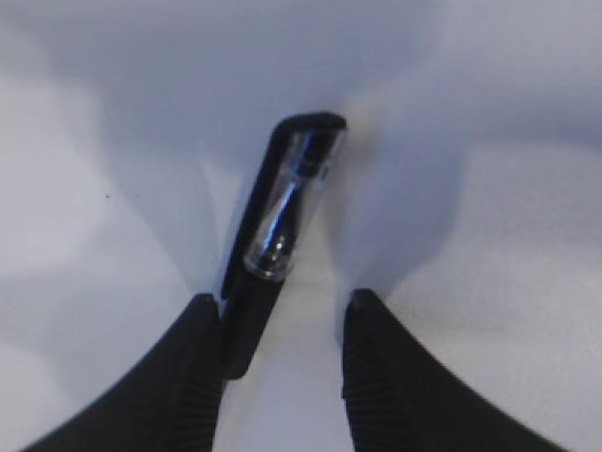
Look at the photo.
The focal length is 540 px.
For this image, is pixel (589, 249) less than 6 centimeters away from the camera? Write 1 for yes and 0 for no.
Answer: 0
how far away is pixel (589, 249) from pixel (80, 329)
Use centimeters. Tell me briefly.
Answer: About 12.3 centimeters apart.
Camera distance of pixel (404, 364) (centimeters)? Tell me briefly.
Answer: That's 8.8 centimeters.
What's the distance to pixel (244, 404) from the camera position (centimeters)? Tell me briefly.
Answer: Depth: 14.5 centimeters.
Of pixel (495, 250) and pixel (260, 385), is the latter farther from the camera? Write 1 for yes and 0 for no.
Answer: 1
